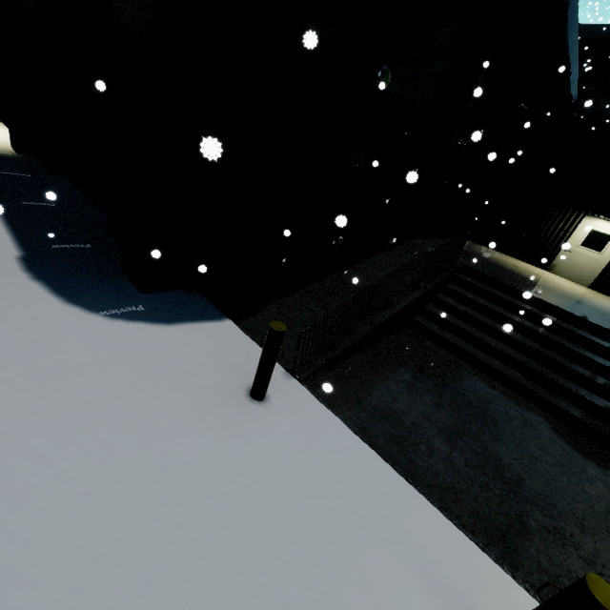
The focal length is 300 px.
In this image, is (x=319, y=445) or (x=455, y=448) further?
(x=455, y=448)

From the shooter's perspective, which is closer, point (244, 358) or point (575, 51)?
point (244, 358)

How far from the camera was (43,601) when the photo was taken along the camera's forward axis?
2037mm

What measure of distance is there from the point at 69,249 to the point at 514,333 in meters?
9.99

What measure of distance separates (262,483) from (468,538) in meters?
2.36

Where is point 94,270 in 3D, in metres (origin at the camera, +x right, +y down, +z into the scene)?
(-3.90, -0.65, 5.66)

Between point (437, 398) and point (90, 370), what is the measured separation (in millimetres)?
5336

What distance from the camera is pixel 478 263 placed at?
9734 millimetres

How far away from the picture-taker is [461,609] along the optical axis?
2.70 meters

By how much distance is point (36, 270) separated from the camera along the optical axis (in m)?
5.14

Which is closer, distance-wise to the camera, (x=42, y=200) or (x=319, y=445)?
(x=319, y=445)

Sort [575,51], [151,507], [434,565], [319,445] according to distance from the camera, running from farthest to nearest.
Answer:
[575,51]
[319,445]
[434,565]
[151,507]

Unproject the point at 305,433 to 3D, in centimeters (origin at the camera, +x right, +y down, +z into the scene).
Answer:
(1, 162, 386)

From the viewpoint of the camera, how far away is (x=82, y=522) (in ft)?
8.06

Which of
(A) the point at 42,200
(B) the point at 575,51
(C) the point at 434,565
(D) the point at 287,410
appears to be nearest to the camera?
(C) the point at 434,565

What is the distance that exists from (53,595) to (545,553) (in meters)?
4.73

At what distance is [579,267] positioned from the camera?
1217cm

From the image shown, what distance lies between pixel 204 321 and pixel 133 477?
2.75 meters

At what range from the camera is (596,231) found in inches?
461

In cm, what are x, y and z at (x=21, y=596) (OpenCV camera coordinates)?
(-189, 194, 204)

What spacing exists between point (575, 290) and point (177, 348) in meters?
13.0

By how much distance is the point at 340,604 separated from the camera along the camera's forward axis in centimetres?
248

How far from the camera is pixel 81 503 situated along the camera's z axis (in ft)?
8.39
